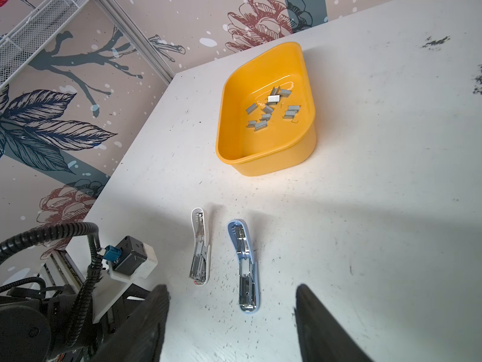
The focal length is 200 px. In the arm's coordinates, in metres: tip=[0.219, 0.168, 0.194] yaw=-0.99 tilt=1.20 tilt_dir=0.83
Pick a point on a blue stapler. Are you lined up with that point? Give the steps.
Blue stapler: pixel (245, 266)
Going straight down, the gripper lands at: (318, 323)
Offset right in the picture ~ -0.076 m
Offset up in the picture ~ 0.062 m
Picture right, in the arm's axes = (cos(yaw), sin(yaw)) = (cos(-0.99), sin(-0.99)) = (0.549, -0.836)
Picture up, in the arm's axes = (-sin(yaw), cos(yaw)) = (0.836, 0.549)
Move = offset right * picture right + offset up * picture up = -0.076 * (0.549, -0.836) + 0.062 * (0.836, 0.549) = (0.010, 0.098) m
Goal = tip + move = (0.219, 0.168) + (0.010, 0.098) = (0.229, 0.266) m
Distance to move = sqrt(0.010**2 + 0.098**2) = 0.099 m
Lined up (within 0.02 m)? 0.099 >= 0.02, so no
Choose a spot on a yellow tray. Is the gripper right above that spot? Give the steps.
Yellow tray: pixel (255, 163)
Going straight down, the gripper lands at: (318, 323)
Offset right in the picture ~ -0.032 m
Offset up in the picture ~ 0.188 m
Picture right, in the arm's axes = (cos(yaw), sin(yaw)) = (cos(-0.99), sin(-0.99)) = (0.549, -0.836)
Picture up, in the arm's axes = (-sin(yaw), cos(yaw)) = (0.836, 0.549)
Move = offset right * picture right + offset up * picture up = -0.032 * (0.549, -0.836) + 0.188 * (0.836, 0.549) = (0.140, 0.130) m
Goal = tip + move = (0.219, 0.168) + (0.140, 0.130) = (0.359, 0.298) m
Distance to move = sqrt(0.140**2 + 0.130**2) = 0.191 m
Lined up (within 0.02 m)? 0.191 >= 0.02, so no
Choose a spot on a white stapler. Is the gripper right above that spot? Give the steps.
White stapler: pixel (201, 247)
Going straight down, the gripper lands at: (318, 323)
Offset right in the picture ~ -0.153 m
Offset up in the picture ~ 0.100 m
Picture right, in the arm's axes = (cos(yaw), sin(yaw)) = (cos(-0.99), sin(-0.99)) = (0.549, -0.836)
Picture up, in the arm's axes = (-sin(yaw), cos(yaw)) = (0.836, 0.549)
Move = offset right * picture right + offset up * picture up = -0.153 * (0.549, -0.836) + 0.100 * (0.836, 0.549) = (0.000, 0.183) m
Goal = tip + move = (0.219, 0.168) + (0.000, 0.183) = (0.219, 0.351) m
Distance to move = sqrt(0.000**2 + 0.183**2) = 0.183 m
Lined up (within 0.02 m)? 0.183 >= 0.02, so no
